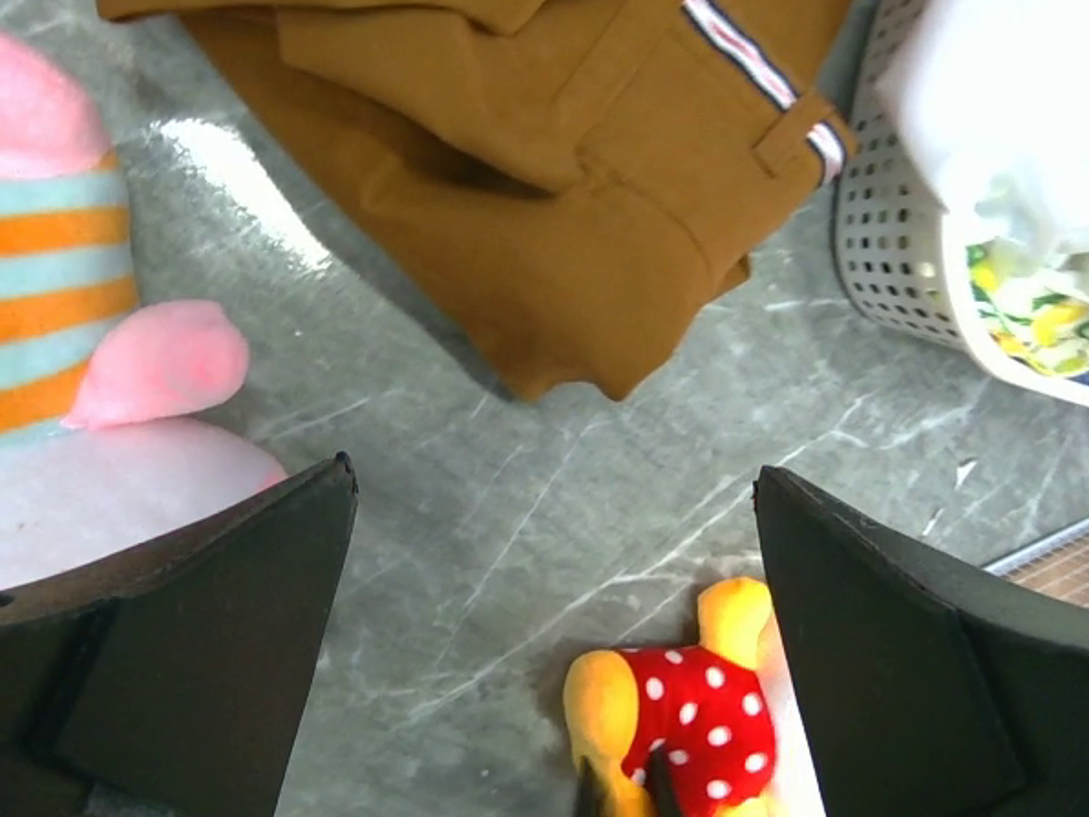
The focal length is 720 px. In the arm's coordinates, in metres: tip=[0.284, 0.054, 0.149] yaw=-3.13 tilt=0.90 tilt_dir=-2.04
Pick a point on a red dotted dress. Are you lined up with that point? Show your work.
Red dotted dress: at (700, 704)
Spot straight below the gripper: (385, 403)
Offset right in the image ≈ 0.118 m
Offset up in the image ≈ -0.130 m
Image right, in the arm's axes = (cos(yaw), sin(yaw)) = (cos(-3.13), sin(-3.13)) = (-1.000, -0.012)
Image up, in the arm's axes = (-sin(yaw), cos(yaw)) = (0.012, -1.000)
Move = offset right × image right + offset up × image up = 0.118 × (-1.000, -0.012) + (-0.130) × (0.012, -1.000) = (-0.120, 0.129) m
Target = tip + move = (0.284, 0.054) + (-0.120, 0.129) = (0.164, 0.183) m
Length of the move = √((-0.120)² + 0.129²) = 0.176 m
Lined up (within 0.02 m)? 0.176 ≥ 0.02, so no
